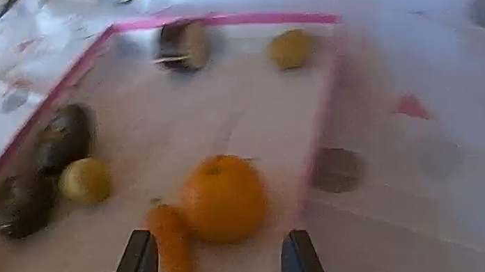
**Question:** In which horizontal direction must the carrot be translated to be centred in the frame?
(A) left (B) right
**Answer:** B

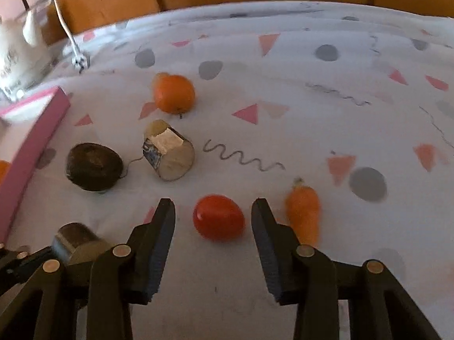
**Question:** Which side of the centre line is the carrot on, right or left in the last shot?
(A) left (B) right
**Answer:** B

